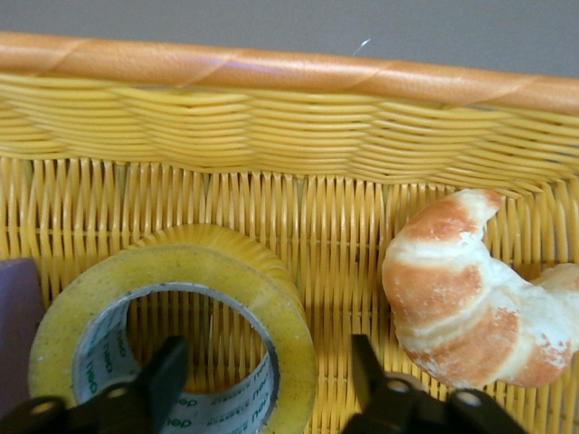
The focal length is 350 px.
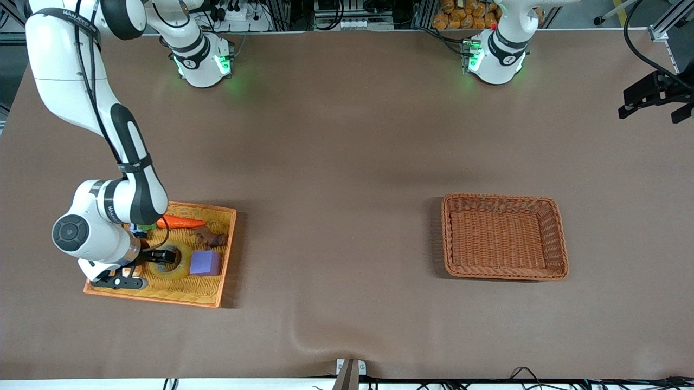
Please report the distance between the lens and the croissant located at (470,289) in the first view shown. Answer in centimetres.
14.4
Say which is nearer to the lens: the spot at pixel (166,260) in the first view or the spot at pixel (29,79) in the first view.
spot at pixel (29,79) in the first view
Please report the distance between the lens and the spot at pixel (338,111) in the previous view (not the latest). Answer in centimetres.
12.0
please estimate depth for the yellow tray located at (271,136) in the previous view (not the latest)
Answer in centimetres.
13.9
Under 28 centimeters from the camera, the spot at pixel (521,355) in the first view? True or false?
true
